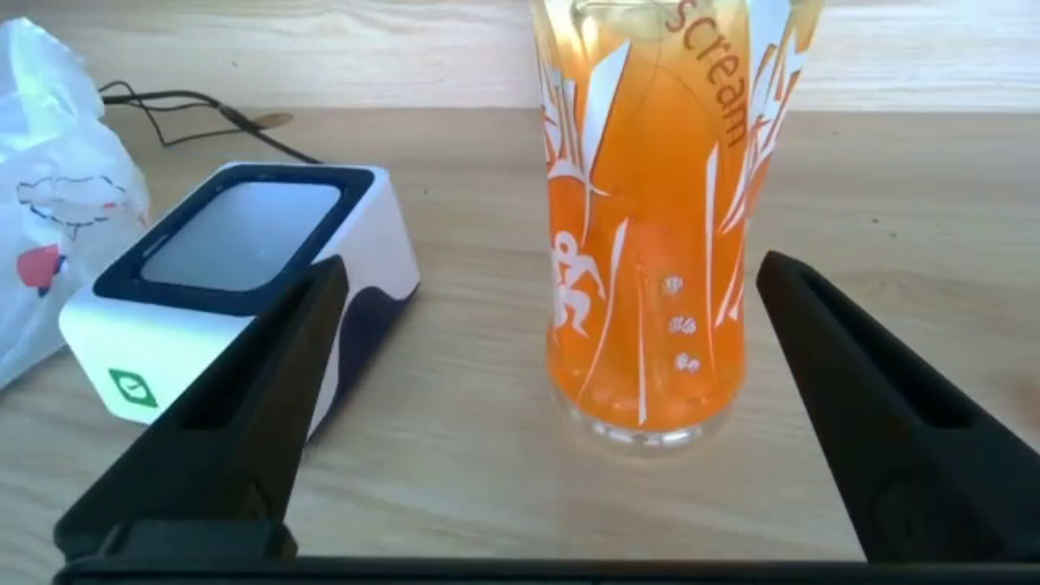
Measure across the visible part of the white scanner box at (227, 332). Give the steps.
Real span ≈ 14.5 cm
Opposite edges: (129, 419), (392, 189)
Span in pixels = √((392 − 129)² + (419 − 189)²) = 349 px
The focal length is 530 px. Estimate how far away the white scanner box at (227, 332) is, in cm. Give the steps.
Distance = focal length × real span / span in pixels = 530 × 14.5 / 349 = 22.0 cm
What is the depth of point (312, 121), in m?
0.54
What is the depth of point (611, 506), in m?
0.18
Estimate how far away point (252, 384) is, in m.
0.09
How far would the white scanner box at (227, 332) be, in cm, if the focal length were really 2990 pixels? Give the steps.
Distance = focal length × real span / span in pixels = 2990 × 14.5 / 349 = 124.2 cm
